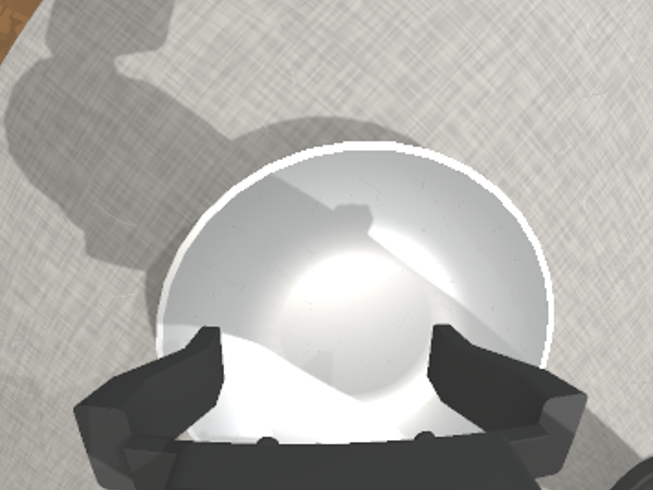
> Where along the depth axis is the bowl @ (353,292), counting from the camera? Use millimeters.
Roughly 200 millimeters from the viewpoint.
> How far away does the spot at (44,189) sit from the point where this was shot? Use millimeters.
Somewhere near 181 millimeters.
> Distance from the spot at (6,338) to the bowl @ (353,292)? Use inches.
They're about 8.6 inches apart.
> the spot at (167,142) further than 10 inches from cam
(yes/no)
No
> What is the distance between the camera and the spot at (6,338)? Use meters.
The spot at (6,338) sits about 0.198 meters away.
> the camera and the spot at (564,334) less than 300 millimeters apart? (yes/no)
Yes
